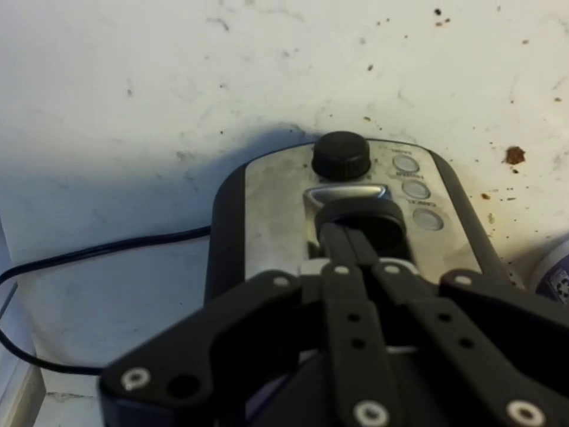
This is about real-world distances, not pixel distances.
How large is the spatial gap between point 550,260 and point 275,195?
22.9cm

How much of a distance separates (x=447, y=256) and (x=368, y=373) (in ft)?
0.358

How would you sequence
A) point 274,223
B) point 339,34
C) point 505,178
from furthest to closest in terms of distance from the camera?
point 505,178, point 339,34, point 274,223

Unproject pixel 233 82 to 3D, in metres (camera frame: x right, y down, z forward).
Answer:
(-0.027, -0.070, 0.231)

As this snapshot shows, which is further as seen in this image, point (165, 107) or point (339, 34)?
point (165, 107)

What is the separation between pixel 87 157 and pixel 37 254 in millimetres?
105

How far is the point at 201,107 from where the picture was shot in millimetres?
240

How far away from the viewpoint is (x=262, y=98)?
23.8 cm

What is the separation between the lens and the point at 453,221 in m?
0.193

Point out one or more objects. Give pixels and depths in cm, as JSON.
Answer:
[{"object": "black lever", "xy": [367, 210], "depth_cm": 18.8}]

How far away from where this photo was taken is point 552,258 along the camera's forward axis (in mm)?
319

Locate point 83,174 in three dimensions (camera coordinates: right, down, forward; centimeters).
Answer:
(-12.5, -2.4, 26.7)

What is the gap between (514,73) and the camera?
0.771ft

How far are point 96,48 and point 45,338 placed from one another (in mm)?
287

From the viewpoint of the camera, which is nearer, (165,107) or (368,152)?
(368,152)

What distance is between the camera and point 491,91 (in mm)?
241

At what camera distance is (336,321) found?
9.7 cm

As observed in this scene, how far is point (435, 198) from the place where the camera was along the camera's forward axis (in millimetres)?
202
